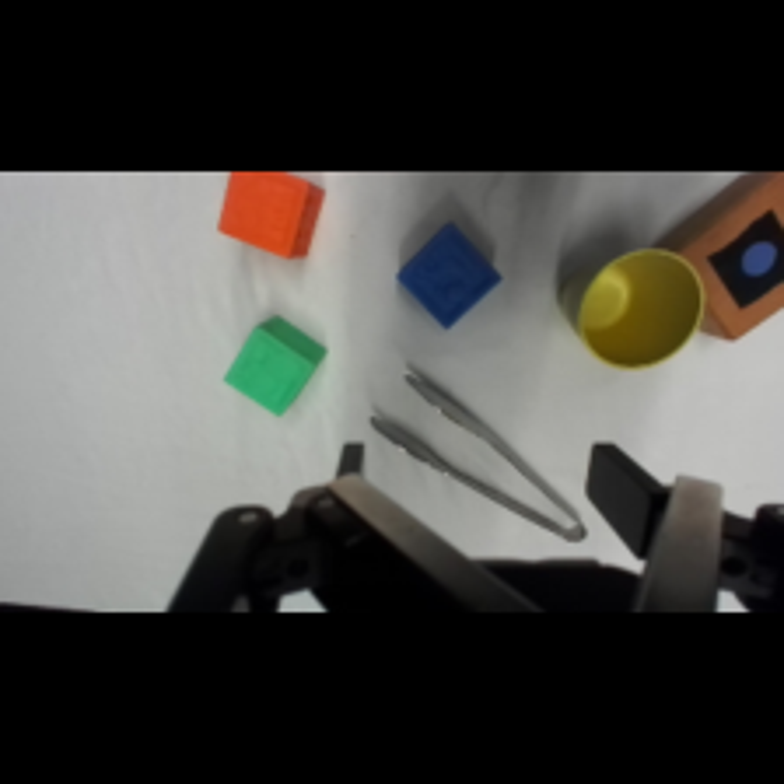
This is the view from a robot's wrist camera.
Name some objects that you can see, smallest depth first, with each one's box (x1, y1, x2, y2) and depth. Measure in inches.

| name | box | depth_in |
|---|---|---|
| brown box | [662, 172, 784, 340] | 11.4 |
| orange cube | [658, 172, 784, 340] | 11.7 |
| orange cube | [220, 172, 326, 259] | 11.9 |
| blue cube | [399, 224, 500, 329] | 12.2 |
| yellow cup | [564, 248, 704, 368] | 13.0 |
| green cube | [224, 318, 326, 416] | 13.3 |
| metal tongs | [371, 371, 588, 542] | 15.1 |

